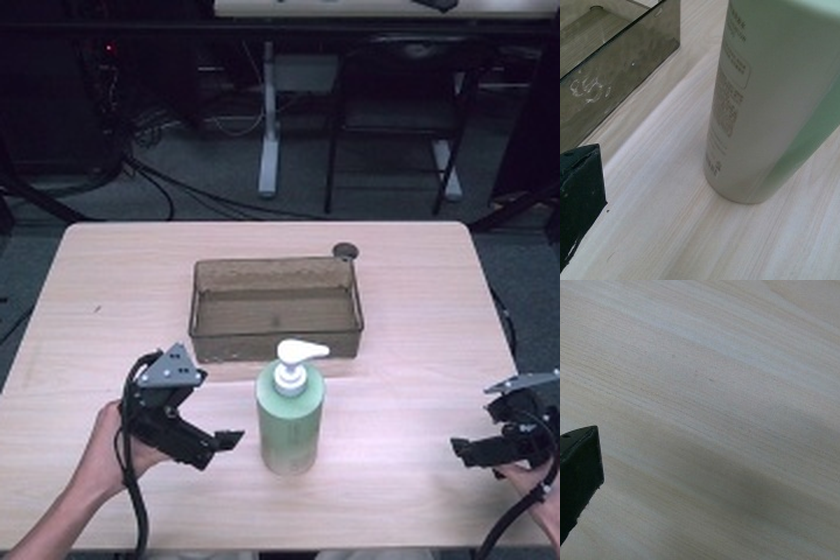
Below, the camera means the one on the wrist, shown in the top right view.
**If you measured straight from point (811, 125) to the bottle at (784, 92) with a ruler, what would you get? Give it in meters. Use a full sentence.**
The estimated distance from the bottle at (784, 92) to point (811, 125) is 0.028 metres.

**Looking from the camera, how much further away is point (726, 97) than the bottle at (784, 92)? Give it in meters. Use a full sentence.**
Relative to the bottle at (784, 92), point (726, 97) is further back by 0.031 metres.

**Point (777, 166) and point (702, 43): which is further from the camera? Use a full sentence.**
Of point (777, 166) and point (702, 43), the one with the larger depth is point (702, 43).

